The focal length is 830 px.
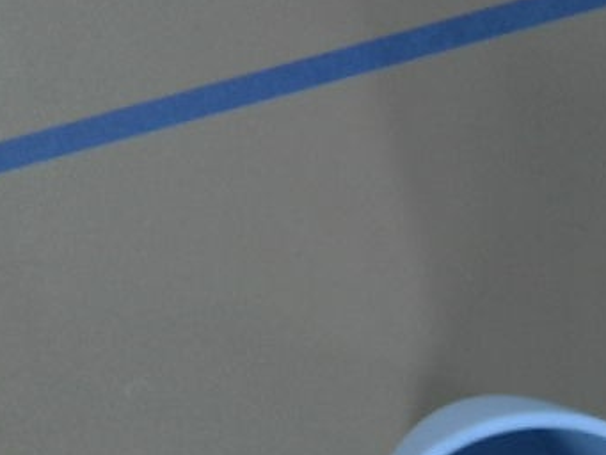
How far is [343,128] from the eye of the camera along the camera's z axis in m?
0.27

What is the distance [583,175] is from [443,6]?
72 millimetres

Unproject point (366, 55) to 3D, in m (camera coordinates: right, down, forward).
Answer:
(0.021, -0.056, 0.272)

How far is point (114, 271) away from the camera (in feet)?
0.91

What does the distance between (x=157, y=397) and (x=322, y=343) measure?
2.23 inches

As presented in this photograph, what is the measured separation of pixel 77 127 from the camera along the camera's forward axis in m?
0.28

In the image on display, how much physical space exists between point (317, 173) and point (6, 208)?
103 millimetres

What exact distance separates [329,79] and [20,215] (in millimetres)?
111

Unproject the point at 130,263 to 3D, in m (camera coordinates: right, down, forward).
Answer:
(-0.056, 0.012, 0.276)

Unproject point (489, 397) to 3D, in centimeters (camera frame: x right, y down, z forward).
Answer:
(5.9, 5.4, 25.6)

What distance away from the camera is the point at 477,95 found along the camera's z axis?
0.27 meters

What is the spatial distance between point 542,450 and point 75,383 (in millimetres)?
153

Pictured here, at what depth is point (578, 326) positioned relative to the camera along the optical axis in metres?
0.26

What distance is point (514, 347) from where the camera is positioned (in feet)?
0.86

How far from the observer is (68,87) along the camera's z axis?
282mm

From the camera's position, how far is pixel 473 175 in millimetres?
266

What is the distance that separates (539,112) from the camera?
0.27 meters

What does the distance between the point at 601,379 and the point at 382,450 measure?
0.07 meters
